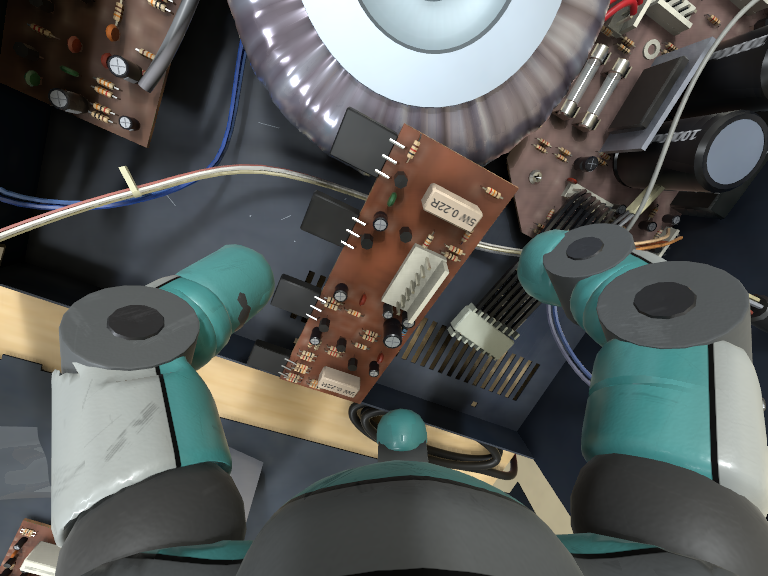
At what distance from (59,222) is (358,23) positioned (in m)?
0.172

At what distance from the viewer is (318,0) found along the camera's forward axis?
0.097 meters

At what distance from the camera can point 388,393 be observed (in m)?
0.210

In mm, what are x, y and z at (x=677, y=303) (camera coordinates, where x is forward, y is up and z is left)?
(63, -3, -55)

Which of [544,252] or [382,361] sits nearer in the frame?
[544,252]

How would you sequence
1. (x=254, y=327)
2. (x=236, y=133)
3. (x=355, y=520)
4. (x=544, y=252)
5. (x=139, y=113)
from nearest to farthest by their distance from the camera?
1. (x=355, y=520)
2. (x=544, y=252)
3. (x=139, y=113)
4. (x=236, y=133)
5. (x=254, y=327)

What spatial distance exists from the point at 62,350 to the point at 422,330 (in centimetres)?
16.7

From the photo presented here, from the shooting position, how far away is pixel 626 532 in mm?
46

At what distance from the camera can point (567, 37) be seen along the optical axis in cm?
10.9

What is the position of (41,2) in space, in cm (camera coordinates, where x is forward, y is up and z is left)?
(11.2, 9.5, 11.4)

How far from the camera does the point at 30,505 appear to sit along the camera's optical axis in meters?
0.231

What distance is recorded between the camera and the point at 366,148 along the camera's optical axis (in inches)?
4.33

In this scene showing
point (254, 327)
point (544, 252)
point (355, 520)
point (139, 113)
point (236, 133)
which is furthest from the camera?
point (254, 327)

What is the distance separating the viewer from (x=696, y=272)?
0.066 metres

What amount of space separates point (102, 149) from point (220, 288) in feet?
0.428

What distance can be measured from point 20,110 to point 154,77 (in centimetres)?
6.8

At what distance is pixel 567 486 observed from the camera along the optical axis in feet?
0.622

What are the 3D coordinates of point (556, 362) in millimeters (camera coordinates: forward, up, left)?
(224, -50, -115)

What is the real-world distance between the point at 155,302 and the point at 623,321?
9.8 centimetres

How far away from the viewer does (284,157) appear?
0.166 meters

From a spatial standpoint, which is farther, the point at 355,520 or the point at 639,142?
the point at 639,142

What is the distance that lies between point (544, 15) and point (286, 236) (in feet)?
0.454
